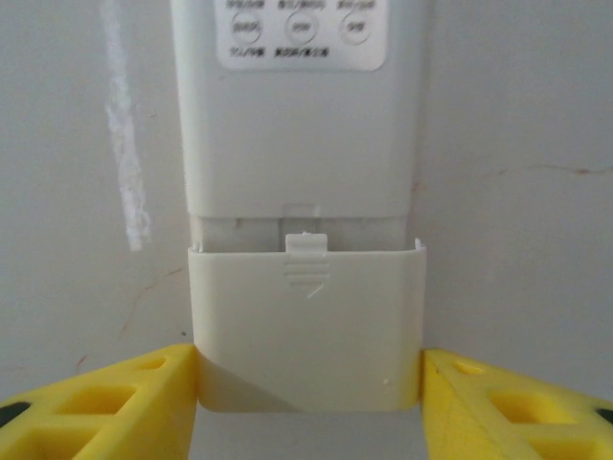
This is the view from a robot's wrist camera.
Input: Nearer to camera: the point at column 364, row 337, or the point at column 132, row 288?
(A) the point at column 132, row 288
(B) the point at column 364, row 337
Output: B
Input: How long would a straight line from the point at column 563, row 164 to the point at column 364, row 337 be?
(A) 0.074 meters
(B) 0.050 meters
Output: A
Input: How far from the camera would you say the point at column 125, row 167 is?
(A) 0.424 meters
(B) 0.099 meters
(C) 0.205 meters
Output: B
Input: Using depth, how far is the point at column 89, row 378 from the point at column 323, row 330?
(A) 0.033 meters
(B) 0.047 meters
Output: B
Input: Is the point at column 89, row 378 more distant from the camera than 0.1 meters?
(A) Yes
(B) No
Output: B
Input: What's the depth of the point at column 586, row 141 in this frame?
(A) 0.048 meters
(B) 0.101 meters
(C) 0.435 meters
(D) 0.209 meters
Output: B
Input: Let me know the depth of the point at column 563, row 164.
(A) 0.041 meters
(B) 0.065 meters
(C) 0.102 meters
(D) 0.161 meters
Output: C
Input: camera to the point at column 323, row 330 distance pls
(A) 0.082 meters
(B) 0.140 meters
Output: A
